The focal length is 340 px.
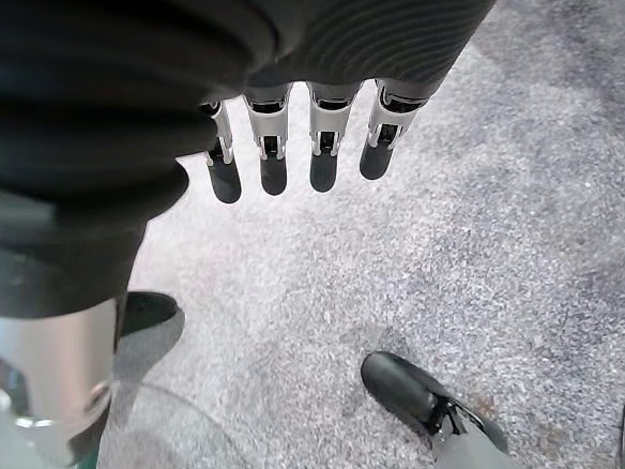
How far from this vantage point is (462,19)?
0.071m

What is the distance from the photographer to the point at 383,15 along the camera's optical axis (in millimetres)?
66

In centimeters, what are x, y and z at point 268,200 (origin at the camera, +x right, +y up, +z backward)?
(-8.6, 6.4, -64.8)

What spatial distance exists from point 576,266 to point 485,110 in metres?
0.300

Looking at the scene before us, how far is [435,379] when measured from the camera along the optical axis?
18.31 inches

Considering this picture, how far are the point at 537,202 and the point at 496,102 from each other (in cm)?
20.3

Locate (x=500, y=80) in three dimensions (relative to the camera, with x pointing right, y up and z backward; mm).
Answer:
(334, 272, -649)

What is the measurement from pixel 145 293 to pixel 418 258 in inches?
18.59

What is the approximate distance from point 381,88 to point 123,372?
0.661m

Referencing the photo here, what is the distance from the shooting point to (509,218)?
544mm

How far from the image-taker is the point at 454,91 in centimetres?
66.0

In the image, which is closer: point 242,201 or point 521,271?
point 521,271

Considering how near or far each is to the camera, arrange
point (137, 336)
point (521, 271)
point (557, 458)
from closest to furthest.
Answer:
1. point (557, 458)
2. point (521, 271)
3. point (137, 336)

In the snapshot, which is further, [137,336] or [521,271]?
[137,336]

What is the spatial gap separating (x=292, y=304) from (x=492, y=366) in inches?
11.91

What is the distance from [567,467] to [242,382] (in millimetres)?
448

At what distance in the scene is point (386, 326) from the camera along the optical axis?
1.691ft

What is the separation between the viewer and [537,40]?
0.670 metres

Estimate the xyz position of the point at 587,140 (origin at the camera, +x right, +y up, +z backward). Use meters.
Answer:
(0.434, 0.147, -0.574)

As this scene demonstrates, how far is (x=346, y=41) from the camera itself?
74mm

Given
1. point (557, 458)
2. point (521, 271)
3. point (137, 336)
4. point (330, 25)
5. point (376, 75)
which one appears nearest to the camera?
point (330, 25)

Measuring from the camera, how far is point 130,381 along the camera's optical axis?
576mm

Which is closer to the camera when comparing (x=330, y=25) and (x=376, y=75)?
(x=330, y=25)
